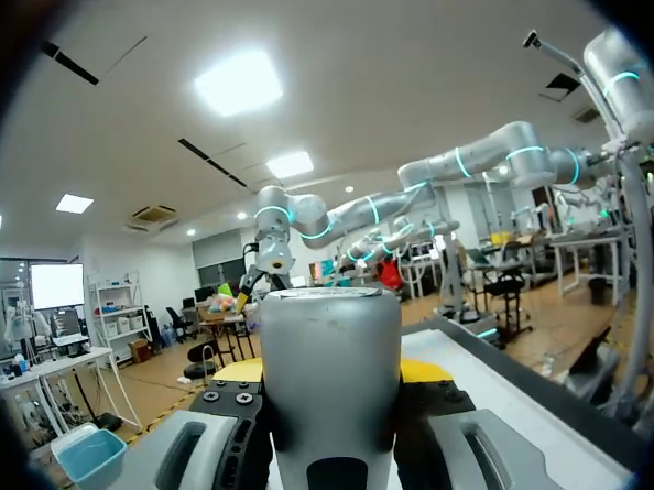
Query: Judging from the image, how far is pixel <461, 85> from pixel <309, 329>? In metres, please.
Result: 2.85
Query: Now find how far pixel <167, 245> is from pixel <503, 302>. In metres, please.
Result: 6.73
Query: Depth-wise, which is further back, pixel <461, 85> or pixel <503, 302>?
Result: pixel <503, 302>
